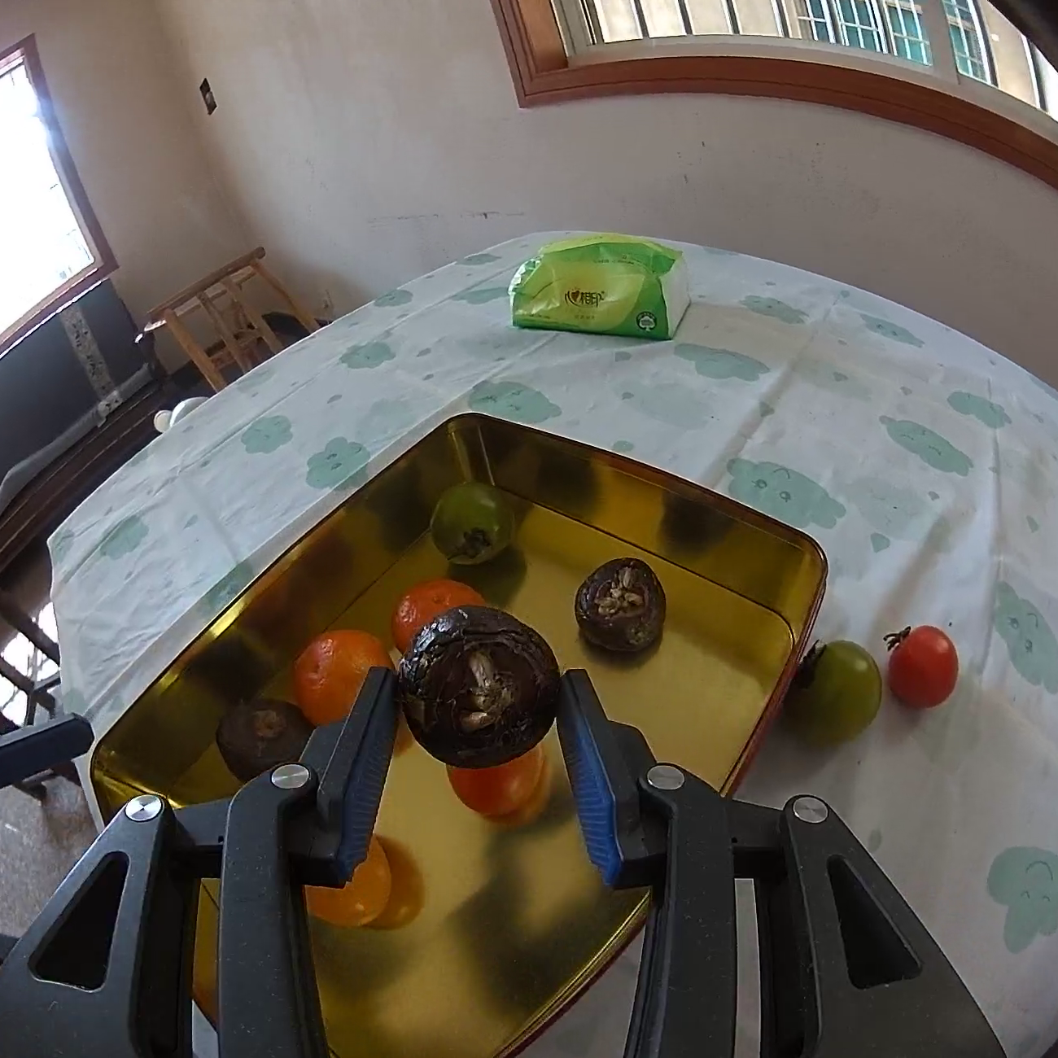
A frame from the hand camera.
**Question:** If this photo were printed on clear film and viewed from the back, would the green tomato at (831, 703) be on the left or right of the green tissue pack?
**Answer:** Left.

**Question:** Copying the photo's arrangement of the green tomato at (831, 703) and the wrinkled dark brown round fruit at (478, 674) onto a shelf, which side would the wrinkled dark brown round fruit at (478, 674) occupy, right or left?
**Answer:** Left.

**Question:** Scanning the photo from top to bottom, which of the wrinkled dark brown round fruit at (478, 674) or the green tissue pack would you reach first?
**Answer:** The green tissue pack.

